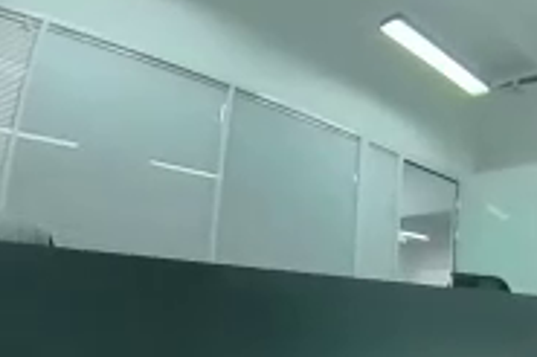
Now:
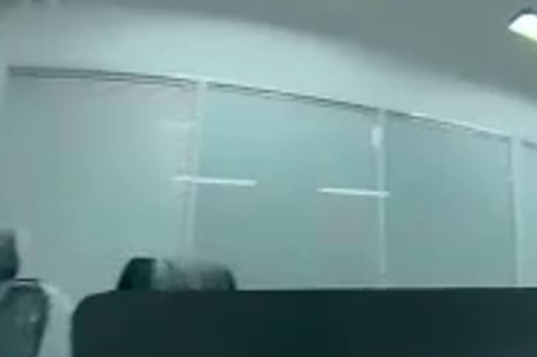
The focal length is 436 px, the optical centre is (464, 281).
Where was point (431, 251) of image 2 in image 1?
[266, 243]
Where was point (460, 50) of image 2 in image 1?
[325, 42]
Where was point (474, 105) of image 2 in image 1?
[330, 100]
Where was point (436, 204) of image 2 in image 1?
[277, 195]
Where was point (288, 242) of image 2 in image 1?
[112, 217]
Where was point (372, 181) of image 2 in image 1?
[211, 161]
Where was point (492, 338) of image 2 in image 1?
[362, 330]
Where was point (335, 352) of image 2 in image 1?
[206, 333]
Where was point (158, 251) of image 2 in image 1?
out of view
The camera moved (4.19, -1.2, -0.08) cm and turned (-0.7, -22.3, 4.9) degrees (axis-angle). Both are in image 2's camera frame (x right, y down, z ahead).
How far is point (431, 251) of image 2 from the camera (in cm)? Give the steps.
Same point in image 1: (266, 243)
Lens distortion: too large to triangulate
Depth by eye ≈ 300.7 cm
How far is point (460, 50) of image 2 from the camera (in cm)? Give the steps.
Same point in image 1: (325, 42)
Lens distortion: too large to triangulate
Depth by eye ≈ 320.9 cm
